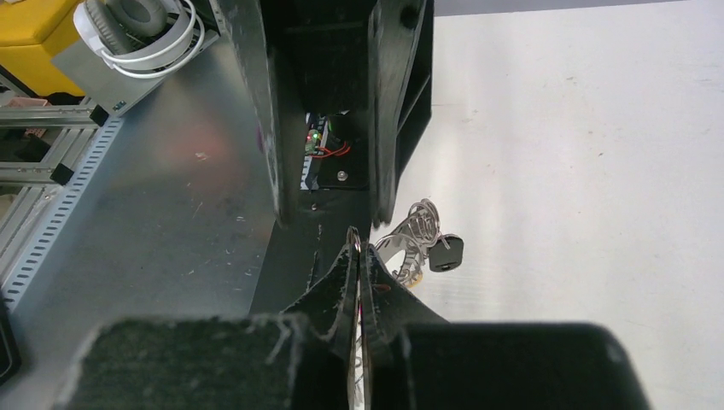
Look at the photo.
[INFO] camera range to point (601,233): 39.9 centimetres
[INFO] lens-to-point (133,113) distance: 64.2 centimetres
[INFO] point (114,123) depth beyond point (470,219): 20.2 centimetres
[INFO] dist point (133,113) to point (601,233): 73.3 centimetres
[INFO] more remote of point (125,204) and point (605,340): Point (125,204)
